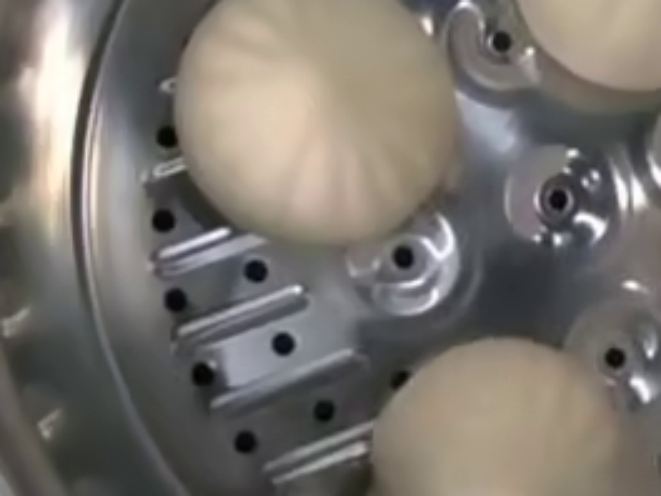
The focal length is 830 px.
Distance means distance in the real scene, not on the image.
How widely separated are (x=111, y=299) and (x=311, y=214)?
0.068m

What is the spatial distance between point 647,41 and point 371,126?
8.3 centimetres

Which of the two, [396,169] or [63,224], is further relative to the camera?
[63,224]

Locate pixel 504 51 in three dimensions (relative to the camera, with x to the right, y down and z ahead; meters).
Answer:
(0.054, -0.061, 0.254)

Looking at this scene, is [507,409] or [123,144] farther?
[123,144]

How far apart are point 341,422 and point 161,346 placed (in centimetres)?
5.6

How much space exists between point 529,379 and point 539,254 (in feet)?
0.132

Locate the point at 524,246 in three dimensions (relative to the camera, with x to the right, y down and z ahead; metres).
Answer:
(0.059, -0.001, 0.248)

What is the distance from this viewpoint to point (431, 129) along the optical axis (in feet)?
0.727

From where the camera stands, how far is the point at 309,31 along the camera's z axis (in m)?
0.215

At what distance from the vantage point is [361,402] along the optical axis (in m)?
0.248

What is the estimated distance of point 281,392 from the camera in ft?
0.817

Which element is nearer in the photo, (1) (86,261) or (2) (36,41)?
(2) (36,41)

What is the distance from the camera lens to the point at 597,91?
249 mm

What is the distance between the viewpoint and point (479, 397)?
0.231m

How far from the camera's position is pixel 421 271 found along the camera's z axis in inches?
9.82

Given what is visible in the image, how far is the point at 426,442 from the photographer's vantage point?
0.233 m

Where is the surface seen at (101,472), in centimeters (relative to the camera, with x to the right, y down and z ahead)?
(-5.8, 5.8, 22.4)

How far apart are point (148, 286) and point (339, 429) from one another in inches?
2.71

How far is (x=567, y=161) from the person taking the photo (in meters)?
0.249

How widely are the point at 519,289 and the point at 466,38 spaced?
79mm
